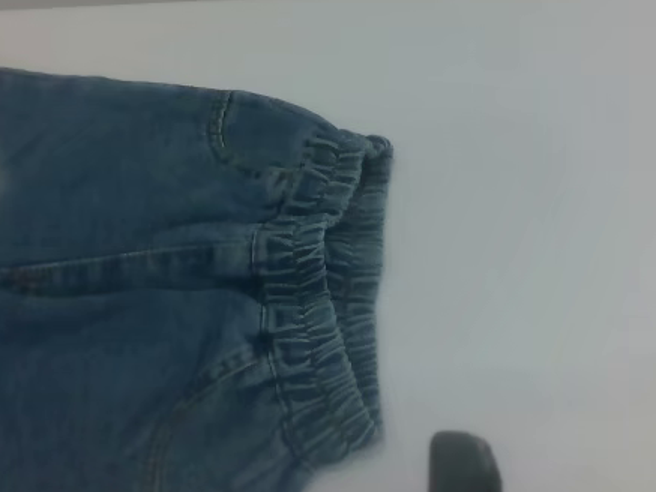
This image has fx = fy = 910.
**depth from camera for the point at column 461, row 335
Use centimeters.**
~52.1 cm

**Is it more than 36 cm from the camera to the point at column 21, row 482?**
Yes

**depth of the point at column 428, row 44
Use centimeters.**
~67.8 cm

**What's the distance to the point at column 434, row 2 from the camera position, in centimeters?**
~70.8 cm

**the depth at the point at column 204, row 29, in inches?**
~27.6 in

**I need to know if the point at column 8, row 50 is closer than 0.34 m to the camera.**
No

